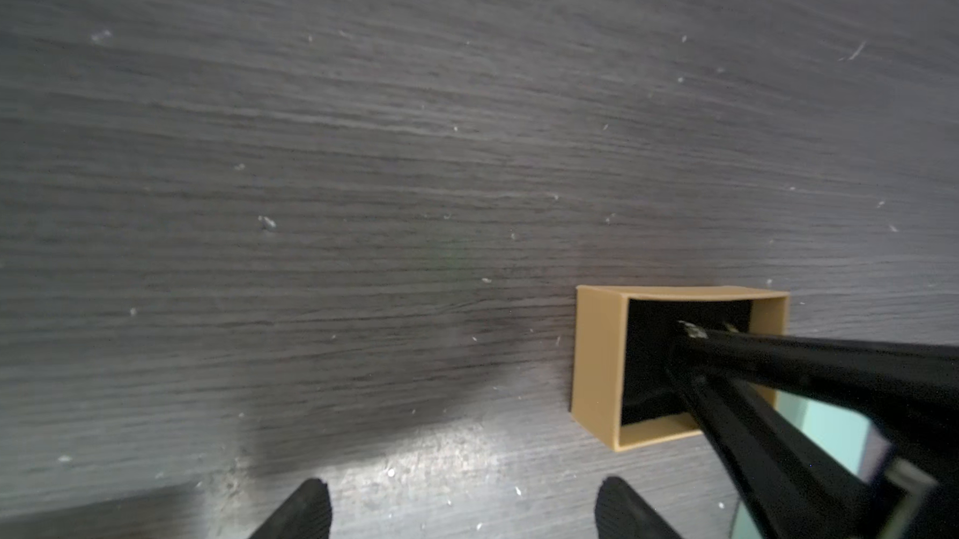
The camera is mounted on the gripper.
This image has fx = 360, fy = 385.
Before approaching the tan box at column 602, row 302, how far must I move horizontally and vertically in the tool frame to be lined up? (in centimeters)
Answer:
right: 5.0cm / up: 3.1cm
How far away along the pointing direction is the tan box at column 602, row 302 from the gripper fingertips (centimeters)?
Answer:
approx. 4.7cm
